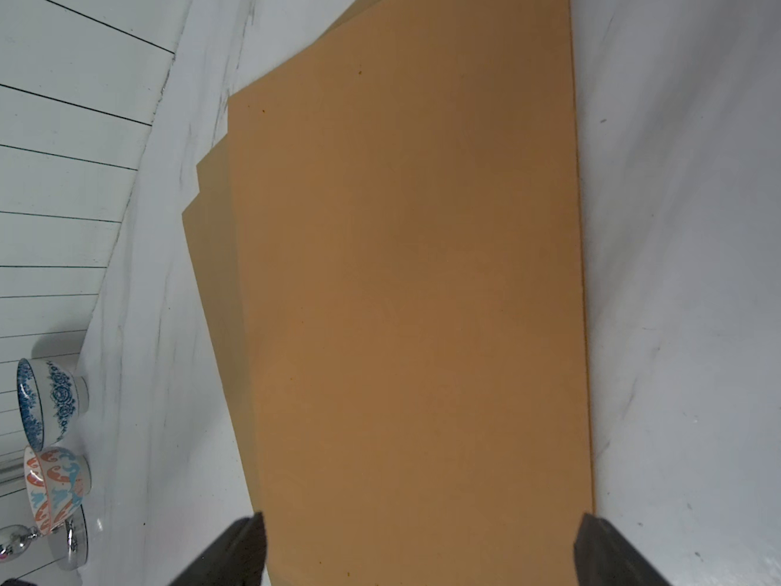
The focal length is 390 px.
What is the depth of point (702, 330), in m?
0.15
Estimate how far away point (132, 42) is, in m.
0.33
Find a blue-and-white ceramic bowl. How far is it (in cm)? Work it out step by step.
Location: (50, 391)
Endpoints: (46, 359), (60, 439)
Size in the image = sqrt((60 - 46)^2 + (439 - 359)^2) = 81 px
True size: about 10.3 cm
Depth = focal length * true size / size in the image = 390 * 10.3 / 81 = 49.6 cm
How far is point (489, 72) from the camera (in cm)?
18.3
